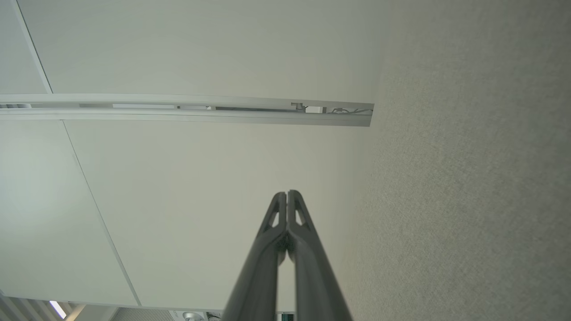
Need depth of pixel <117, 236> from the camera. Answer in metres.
0.885 m.
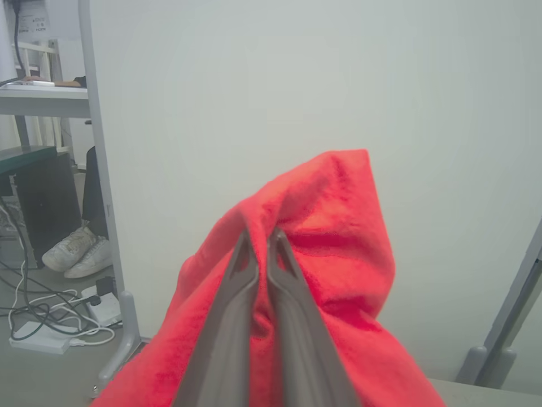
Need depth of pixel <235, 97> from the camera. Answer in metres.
0.556 m.
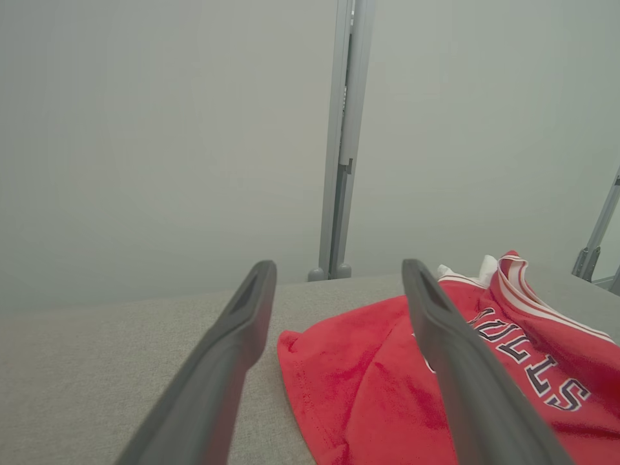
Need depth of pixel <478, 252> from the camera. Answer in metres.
0.915 m.
